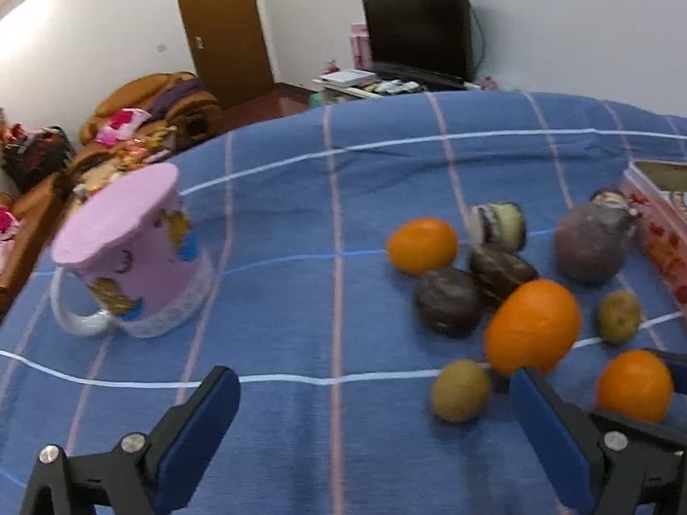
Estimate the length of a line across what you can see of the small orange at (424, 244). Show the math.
Real size: about 4.1 cm
Edge pixels: (388, 255), (456, 235)
Size in the image = sqrt((456 - 388)^2 + (255 - 235)^2) = 71 px
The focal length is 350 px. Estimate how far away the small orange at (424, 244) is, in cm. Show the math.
Depth = focal length * real size / size in the image = 350 * 4.1 / 71 = 20.2 cm
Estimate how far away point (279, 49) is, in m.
3.199
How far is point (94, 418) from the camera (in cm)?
14.6
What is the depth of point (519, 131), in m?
0.247
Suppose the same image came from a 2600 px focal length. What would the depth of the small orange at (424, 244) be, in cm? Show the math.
Depth = focal length * real size / size in the image = 2600 * 4.1 / 71 = 150.1 cm
